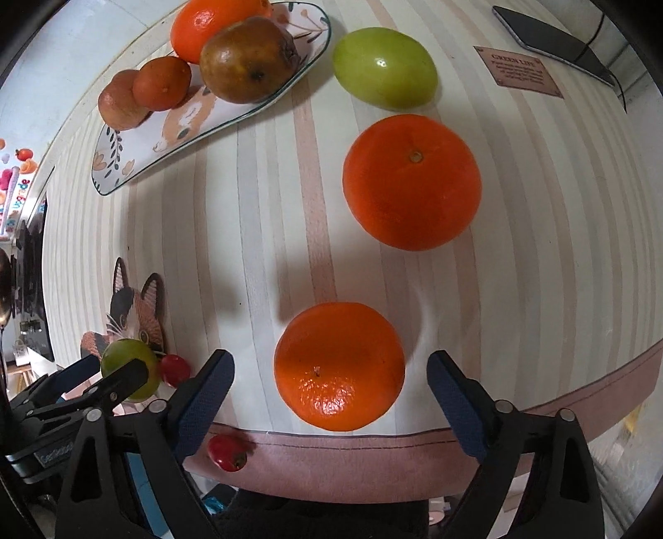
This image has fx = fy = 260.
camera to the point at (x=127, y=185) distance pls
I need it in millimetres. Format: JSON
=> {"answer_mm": 188}
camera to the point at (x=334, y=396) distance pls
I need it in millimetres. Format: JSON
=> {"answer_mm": 98}
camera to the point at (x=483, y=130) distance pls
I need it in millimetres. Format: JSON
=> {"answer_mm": 120}
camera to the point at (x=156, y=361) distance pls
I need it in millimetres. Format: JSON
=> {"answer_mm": 164}
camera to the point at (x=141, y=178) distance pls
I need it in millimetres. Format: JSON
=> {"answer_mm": 182}
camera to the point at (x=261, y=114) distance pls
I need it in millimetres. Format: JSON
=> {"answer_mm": 152}
